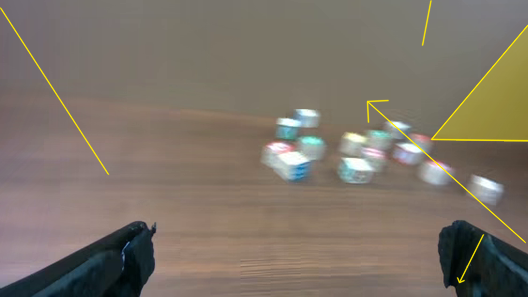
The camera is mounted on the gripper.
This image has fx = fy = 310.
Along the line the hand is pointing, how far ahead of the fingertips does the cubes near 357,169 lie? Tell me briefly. Roughly 32.8 centimeters.
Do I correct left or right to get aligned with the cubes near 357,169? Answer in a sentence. I'm going with right.
